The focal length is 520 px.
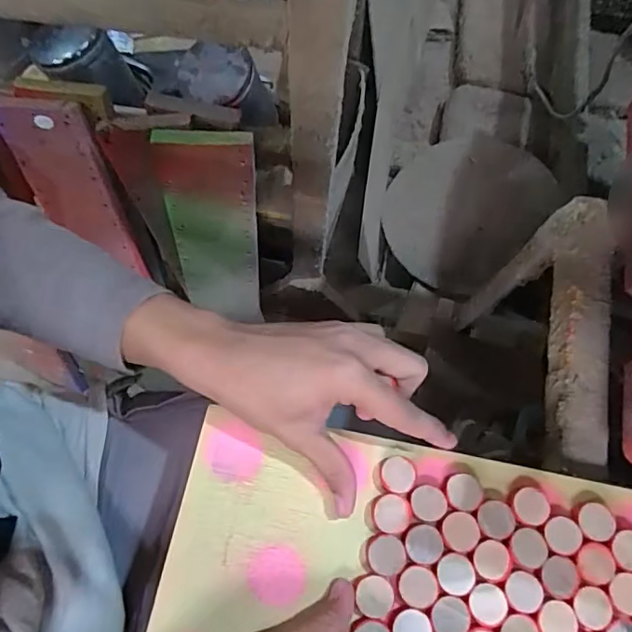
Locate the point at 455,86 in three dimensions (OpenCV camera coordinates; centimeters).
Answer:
(30.8, -50.7, 115.2)

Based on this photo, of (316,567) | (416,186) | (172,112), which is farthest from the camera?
(416,186)

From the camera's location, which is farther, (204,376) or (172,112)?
(172,112)

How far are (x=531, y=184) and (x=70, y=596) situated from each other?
873 mm

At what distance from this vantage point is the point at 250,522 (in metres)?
0.317

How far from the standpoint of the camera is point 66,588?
368 millimetres

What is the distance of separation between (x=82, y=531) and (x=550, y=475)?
0.334 meters

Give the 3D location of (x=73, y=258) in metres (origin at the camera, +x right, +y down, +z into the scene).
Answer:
(-0.158, -0.038, 0.341)

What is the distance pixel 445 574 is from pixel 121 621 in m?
0.238

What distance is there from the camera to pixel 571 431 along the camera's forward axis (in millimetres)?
358

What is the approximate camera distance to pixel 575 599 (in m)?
0.294

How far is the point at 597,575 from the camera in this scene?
0.298 metres

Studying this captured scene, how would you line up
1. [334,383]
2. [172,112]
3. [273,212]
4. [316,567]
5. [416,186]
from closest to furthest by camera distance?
[334,383] → [316,567] → [172,112] → [273,212] → [416,186]

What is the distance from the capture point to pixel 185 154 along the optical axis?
0.477 m

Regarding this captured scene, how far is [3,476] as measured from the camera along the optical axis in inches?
15.10

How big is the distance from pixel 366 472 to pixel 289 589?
81 mm

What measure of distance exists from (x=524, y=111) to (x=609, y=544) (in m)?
0.987

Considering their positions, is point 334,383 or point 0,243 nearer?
point 334,383

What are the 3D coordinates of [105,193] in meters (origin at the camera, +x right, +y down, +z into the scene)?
(-0.228, -0.133, 0.566)

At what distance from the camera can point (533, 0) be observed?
1.156 m

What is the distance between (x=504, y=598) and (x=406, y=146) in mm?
938

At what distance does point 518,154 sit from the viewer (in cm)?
101.1

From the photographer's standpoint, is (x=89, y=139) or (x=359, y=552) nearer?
(x=359, y=552)
